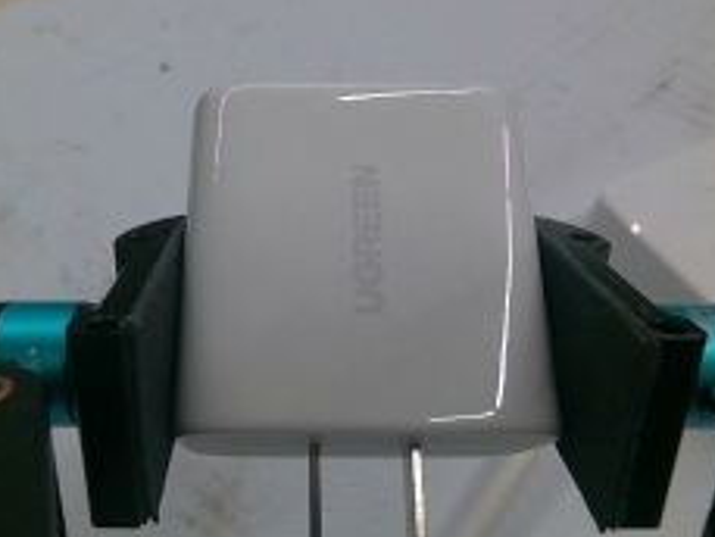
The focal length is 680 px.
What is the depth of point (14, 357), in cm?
8.1
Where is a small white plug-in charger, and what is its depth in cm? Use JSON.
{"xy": [363, 316], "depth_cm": 9.1}
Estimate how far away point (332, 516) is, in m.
0.18
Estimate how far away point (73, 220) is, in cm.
24.7
